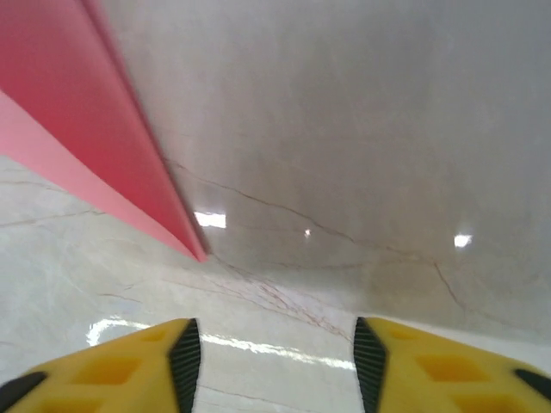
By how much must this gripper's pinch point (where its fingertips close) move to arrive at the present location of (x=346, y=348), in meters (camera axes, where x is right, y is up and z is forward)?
(0.023, -0.011, 0.016)

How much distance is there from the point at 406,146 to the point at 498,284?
0.045 metres

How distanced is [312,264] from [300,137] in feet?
0.124

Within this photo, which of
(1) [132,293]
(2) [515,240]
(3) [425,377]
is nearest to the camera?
(3) [425,377]

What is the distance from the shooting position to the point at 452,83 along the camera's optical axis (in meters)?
0.074

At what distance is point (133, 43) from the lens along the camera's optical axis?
88mm

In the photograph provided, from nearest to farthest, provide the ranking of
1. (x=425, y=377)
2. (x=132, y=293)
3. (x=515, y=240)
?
(x=425, y=377) < (x=515, y=240) < (x=132, y=293)

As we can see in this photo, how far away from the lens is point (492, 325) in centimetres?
9.4

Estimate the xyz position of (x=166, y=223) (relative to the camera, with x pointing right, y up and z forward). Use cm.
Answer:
(-3.3, -0.5, 10.6)

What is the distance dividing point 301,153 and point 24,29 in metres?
0.084

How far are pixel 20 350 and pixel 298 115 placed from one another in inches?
6.62

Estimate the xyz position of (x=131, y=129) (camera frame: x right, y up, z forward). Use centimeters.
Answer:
(-4.0, 2.3, 9.7)

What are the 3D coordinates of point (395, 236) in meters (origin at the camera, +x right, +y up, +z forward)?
(0.033, -0.008, 0.091)

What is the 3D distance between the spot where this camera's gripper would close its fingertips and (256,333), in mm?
26

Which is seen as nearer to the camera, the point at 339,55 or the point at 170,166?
the point at 339,55

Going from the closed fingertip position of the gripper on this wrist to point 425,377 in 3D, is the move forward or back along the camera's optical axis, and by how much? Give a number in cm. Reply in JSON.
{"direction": "back", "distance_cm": 3.3}

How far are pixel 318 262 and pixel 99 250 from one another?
0.077 metres

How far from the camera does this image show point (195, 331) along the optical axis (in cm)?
9.0

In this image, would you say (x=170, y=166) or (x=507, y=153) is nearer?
(x=507, y=153)

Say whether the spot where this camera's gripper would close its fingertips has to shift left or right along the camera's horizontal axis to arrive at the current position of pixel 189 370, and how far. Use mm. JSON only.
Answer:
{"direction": "left", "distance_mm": 22}

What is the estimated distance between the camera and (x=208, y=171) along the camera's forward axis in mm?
97

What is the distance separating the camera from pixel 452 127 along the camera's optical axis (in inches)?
3.05

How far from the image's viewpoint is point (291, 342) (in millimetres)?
114

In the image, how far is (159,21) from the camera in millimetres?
84

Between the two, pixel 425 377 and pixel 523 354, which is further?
pixel 523 354

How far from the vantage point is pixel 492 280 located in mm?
89

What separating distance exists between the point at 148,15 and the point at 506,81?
85 mm
